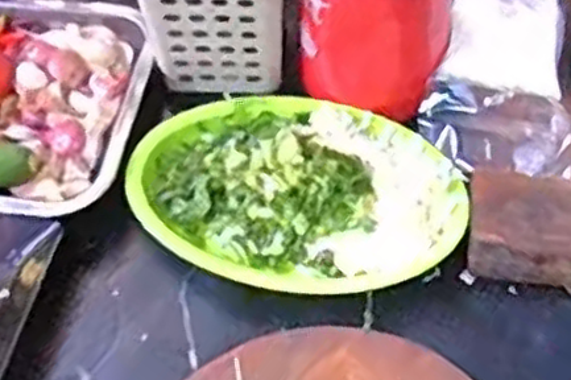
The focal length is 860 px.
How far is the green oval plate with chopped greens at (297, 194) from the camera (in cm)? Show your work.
Edges: (124, 194), (469, 194)
Physical span ~ 25.2 cm
Span in pixels = 469 - 124 = 345 px
Depth = focal length * physical span / span in pixels = 860 * 25.2 / 345 = 62.8 cm
